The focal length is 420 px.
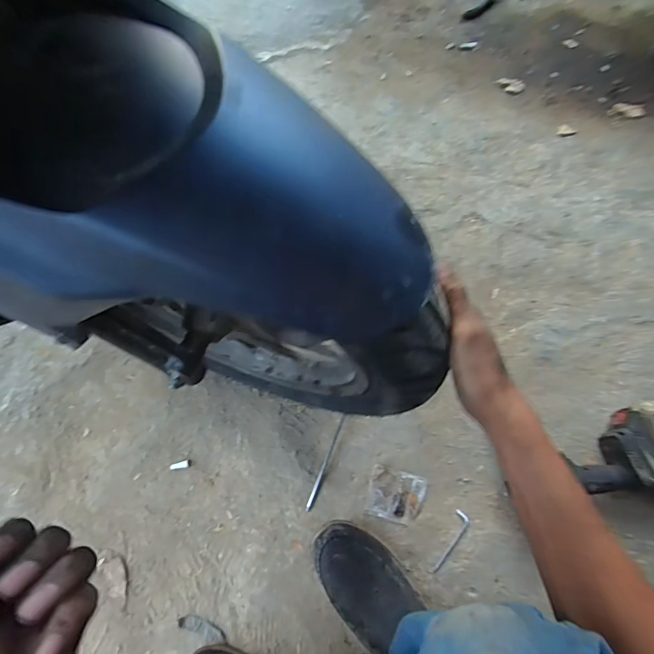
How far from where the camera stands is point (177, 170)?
8.07 inches

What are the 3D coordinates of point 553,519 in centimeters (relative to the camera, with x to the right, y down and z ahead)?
(17.1, 14.6, 31.5)

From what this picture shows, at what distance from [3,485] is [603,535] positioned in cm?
78.3

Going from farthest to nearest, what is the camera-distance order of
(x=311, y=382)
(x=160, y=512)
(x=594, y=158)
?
(x=594, y=158)
(x=160, y=512)
(x=311, y=382)

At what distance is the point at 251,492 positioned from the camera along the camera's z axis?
0.641 m

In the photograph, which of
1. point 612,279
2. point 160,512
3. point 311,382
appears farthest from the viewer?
point 612,279

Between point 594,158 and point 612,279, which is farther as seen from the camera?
point 594,158

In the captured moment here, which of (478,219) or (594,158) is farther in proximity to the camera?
(594,158)

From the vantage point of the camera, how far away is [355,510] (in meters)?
0.632

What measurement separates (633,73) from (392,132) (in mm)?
601

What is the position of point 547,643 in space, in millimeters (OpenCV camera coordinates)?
(99, 142, 186)

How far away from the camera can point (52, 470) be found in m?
0.652

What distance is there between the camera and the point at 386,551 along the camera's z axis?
58.4 cm

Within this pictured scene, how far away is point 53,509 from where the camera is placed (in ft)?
2.077

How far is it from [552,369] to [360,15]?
90.0cm

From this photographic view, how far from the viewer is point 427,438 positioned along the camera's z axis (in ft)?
2.215

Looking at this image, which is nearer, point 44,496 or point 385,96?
point 44,496

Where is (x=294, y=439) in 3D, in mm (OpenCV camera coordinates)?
(-52, 182, 673)

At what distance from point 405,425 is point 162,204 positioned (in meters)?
0.562

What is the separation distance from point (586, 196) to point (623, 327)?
0.283 meters

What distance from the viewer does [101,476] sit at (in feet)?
2.137

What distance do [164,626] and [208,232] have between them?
633mm

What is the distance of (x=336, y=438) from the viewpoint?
669mm
